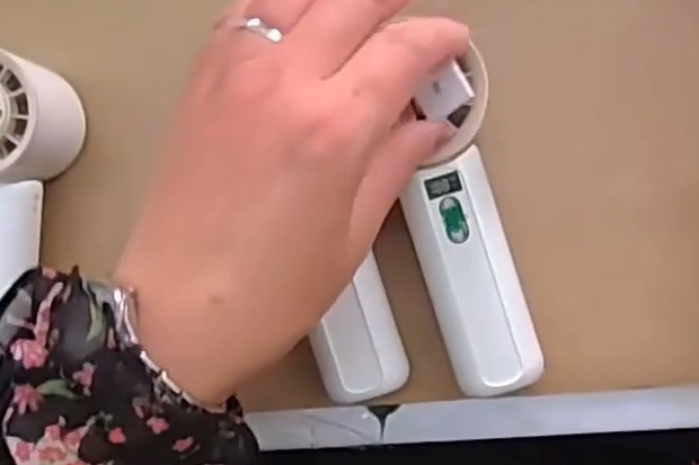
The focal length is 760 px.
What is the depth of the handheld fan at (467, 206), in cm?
31.3
